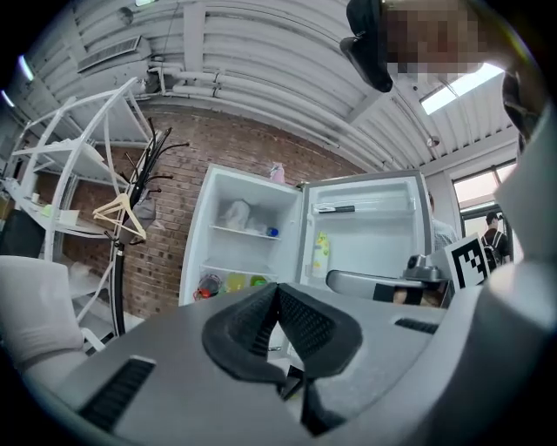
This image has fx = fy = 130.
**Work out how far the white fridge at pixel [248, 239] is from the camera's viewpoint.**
around 37.7 inches

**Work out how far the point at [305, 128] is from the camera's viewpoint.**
around 51.9 inches

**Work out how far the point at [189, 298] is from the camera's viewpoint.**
around 16.6 inches

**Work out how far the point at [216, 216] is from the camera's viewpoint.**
around 31.1 inches

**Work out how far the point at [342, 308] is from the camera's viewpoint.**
around 2.4 inches

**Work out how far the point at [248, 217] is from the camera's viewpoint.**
around 32.2 inches

